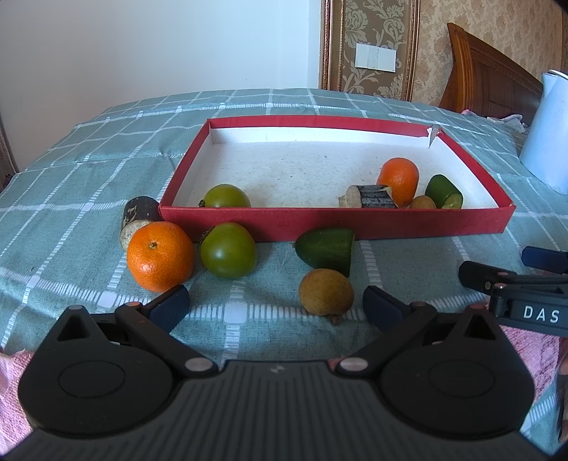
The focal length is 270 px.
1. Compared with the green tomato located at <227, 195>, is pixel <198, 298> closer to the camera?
yes
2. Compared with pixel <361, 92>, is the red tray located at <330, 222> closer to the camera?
yes
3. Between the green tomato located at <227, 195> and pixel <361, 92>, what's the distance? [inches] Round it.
My estimate is 32 in.
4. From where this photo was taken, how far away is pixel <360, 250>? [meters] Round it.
Approximately 0.18 m.
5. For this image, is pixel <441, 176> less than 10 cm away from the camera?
no
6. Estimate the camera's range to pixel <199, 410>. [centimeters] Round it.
Roughly 4 cm.
